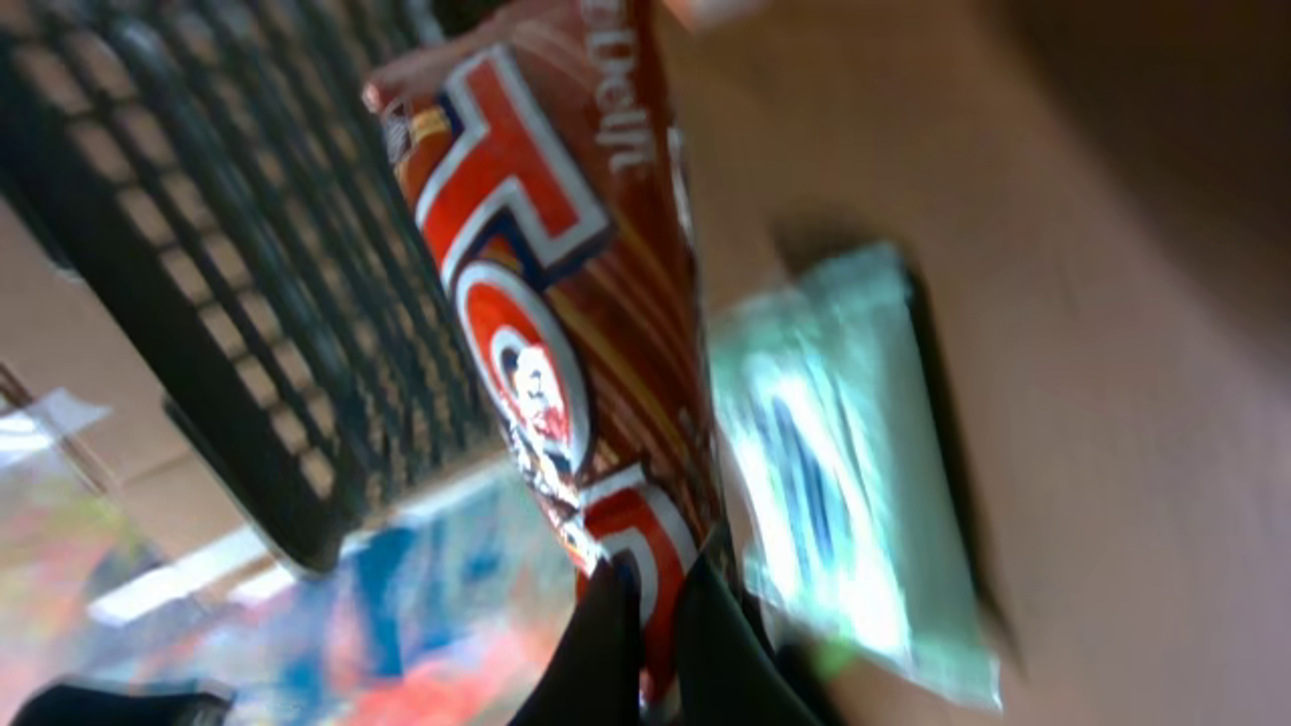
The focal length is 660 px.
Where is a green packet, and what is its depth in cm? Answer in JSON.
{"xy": [854, 555], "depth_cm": 16.9}
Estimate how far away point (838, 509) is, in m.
0.166
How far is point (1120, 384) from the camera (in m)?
0.108
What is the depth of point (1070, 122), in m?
0.097
